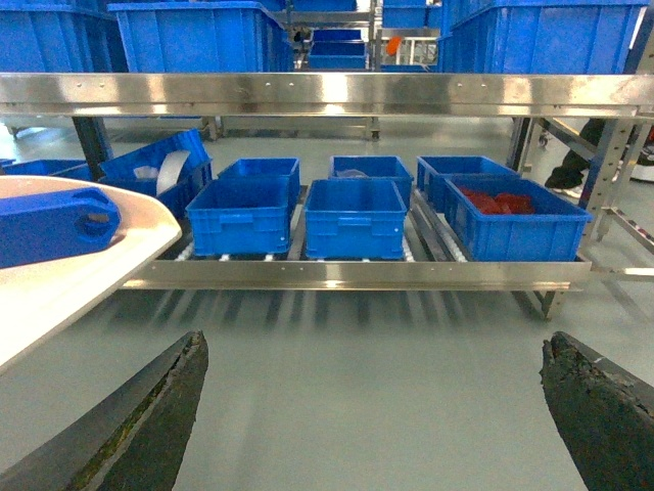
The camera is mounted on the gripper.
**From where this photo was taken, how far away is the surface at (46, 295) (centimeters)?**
~27.6 centimeters

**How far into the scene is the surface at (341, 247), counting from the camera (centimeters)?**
~129.7 centimeters

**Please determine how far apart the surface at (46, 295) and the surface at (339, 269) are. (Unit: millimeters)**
~994 millimeters

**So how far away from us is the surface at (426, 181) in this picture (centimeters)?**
~184.4 centimeters

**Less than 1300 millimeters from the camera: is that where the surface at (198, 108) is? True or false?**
True

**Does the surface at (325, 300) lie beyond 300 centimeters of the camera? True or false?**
False

